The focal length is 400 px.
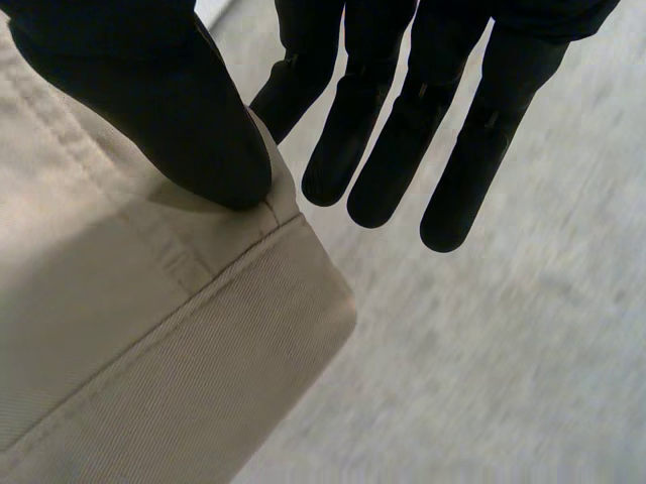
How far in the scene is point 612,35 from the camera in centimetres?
62.3

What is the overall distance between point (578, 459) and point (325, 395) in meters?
0.34

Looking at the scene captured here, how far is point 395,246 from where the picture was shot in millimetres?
646

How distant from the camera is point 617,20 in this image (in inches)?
24.60

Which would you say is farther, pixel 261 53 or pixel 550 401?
pixel 261 53

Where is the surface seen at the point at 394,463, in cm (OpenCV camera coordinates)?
(10.7, 32.1, 56.4)

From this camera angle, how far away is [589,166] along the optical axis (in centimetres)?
58.5

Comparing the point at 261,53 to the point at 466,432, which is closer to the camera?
the point at 466,432

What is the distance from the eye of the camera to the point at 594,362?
0.52 metres

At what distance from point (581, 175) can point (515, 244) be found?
142mm

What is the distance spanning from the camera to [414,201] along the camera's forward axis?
654 millimetres

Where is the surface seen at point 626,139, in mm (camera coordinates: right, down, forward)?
(452, -146, 580)

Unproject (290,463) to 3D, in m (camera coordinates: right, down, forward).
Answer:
(-0.045, 0.346, 0.608)

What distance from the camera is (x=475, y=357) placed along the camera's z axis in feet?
1.86

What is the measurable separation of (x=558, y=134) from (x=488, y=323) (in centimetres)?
31.3

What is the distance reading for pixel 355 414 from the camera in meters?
0.60

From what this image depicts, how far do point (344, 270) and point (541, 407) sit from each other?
1.104 feet

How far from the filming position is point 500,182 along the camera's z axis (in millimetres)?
620

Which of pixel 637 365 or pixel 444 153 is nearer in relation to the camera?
pixel 637 365

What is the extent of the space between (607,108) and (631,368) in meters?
0.38

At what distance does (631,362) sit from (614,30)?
19.96 inches
